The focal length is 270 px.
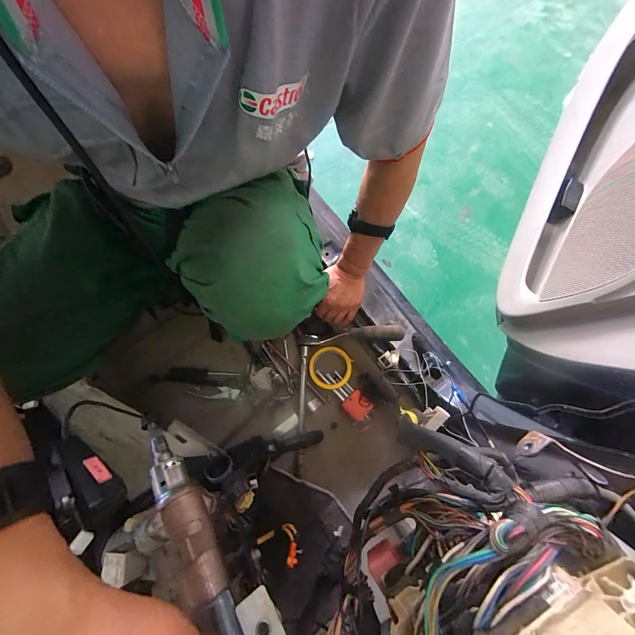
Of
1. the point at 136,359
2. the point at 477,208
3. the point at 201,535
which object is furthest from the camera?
the point at 477,208

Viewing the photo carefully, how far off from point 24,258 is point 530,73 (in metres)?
1.764

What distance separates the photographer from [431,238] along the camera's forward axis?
0.983 meters

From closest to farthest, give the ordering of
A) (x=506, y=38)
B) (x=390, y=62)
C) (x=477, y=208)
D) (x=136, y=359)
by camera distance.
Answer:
(x=390, y=62)
(x=136, y=359)
(x=477, y=208)
(x=506, y=38)

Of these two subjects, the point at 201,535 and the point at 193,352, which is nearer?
the point at 201,535

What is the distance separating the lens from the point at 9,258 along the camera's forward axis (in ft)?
1.084

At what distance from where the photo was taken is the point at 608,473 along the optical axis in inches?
7.23

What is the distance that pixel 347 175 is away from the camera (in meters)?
1.043

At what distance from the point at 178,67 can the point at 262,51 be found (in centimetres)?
5.9

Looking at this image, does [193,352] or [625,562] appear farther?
[193,352]

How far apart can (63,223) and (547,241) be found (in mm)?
807

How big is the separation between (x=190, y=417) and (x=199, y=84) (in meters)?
0.602

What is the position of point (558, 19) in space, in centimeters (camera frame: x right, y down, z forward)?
(105.7, -130.9, 118.3)

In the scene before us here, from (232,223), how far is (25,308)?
0.321m

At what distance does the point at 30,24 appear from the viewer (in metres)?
0.129

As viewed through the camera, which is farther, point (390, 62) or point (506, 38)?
point (506, 38)

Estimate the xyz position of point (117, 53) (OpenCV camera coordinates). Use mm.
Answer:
(-127, -168, 172)

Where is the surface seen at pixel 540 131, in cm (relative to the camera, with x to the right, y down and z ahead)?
(88.5, -73.8, 107.1)

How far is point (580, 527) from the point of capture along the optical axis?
0.530 ft

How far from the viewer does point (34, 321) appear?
345mm

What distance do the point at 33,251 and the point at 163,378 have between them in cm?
34.3

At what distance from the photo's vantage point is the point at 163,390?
600 millimetres

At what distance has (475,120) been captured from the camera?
3.550ft
